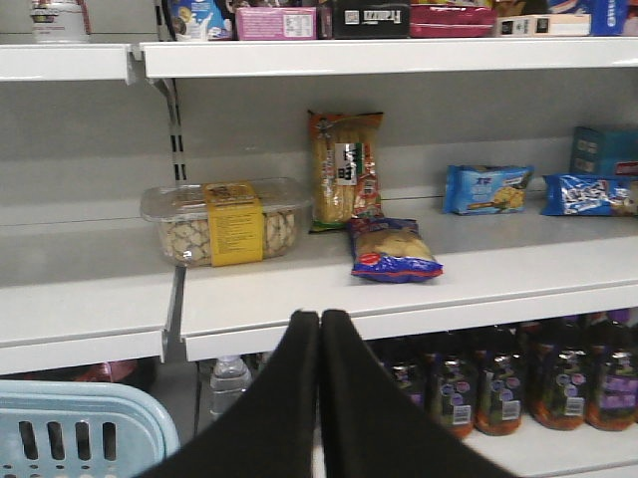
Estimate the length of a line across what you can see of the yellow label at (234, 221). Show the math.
Real size ≈ 7.1 cm
Edge pixels: (209, 225), (262, 218)
Apparent size = √((262 - 209)² + (225 - 218)²) = 53 px
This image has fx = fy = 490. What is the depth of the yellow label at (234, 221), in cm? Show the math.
Depth = focal length · real size / apparent size = 490 · 7.1 / 53 = 65.6 cm
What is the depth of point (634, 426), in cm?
78.1
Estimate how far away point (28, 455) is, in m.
0.324
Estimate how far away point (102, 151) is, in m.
0.805
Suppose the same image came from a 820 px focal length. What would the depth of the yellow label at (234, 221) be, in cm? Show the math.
Depth = focal length · real size / apparent size = 820 · 7.1 / 53 = 109.8 cm
